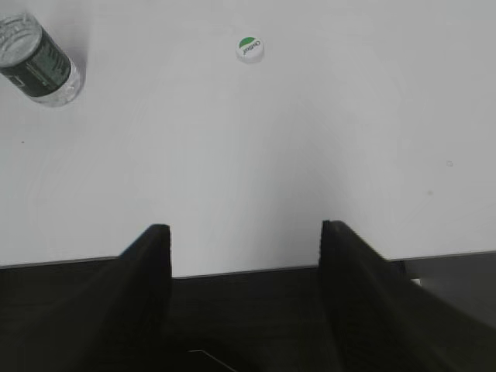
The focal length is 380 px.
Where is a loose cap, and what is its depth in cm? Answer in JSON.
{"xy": [249, 50], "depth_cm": 42.4}
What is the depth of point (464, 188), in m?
0.365
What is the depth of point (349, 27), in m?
0.432
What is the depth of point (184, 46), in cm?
43.2
